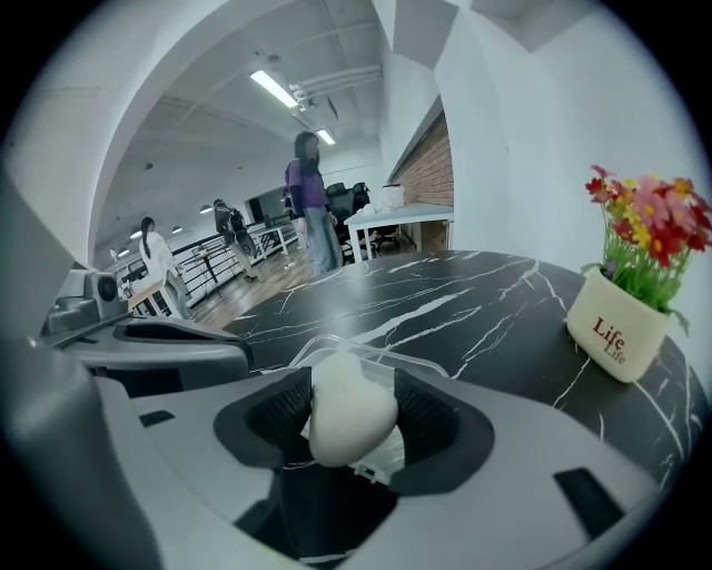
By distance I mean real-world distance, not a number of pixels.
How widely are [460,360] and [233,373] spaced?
0.18 m

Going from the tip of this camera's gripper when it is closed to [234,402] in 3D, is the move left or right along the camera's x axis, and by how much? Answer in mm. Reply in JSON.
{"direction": "left", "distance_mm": 36}

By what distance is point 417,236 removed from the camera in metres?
2.30

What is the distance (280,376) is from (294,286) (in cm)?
31.7

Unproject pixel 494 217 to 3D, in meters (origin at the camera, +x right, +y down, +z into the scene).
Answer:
(0.425, -0.212, 0.398)

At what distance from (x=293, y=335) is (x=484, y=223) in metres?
0.64

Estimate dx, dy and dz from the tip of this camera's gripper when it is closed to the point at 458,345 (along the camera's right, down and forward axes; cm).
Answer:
(11.5, 0.7, 4.5)

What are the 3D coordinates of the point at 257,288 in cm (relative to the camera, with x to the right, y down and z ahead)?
(-155.1, 1.9, 249.5)

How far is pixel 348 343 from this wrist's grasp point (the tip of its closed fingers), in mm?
83

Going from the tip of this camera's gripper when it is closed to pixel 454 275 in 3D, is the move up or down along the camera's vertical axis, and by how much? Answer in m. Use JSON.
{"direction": "up", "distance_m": 0.075}

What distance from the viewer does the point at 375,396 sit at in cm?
7.6

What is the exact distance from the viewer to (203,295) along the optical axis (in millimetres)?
2599

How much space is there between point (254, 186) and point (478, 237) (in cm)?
547.4

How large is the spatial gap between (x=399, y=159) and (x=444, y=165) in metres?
1.39

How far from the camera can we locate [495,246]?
416mm

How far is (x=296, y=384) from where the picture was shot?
2.98 inches

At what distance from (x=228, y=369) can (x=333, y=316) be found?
17.3cm

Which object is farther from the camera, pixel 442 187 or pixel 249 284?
pixel 249 284

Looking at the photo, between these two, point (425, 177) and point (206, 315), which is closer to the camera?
point (425, 177)

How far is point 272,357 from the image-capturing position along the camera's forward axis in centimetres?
18.7

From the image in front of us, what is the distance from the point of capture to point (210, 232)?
3.94m

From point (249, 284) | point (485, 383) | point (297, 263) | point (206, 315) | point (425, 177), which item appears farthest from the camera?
point (297, 263)

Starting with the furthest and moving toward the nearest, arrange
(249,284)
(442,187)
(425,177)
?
1. (249,284)
2. (425,177)
3. (442,187)

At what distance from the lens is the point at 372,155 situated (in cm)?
385.5

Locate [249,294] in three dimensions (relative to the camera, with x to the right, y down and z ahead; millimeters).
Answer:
(-1603, 104, 2350)

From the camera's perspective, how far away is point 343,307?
25.7 centimetres

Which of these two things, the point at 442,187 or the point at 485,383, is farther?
the point at 442,187
